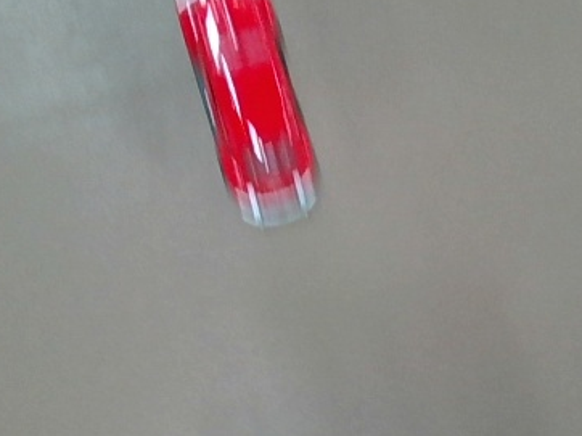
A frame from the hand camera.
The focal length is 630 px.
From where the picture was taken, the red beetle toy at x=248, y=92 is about 0.302 m away.
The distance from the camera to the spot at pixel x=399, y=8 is 0.334 m.
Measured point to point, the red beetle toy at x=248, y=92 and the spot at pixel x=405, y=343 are 0.155 m apart.
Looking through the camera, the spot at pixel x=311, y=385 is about 0.330 m away.
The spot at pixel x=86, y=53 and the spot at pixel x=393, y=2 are 0.158 m apart.
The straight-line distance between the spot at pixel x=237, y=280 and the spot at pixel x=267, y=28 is 0.126 m.
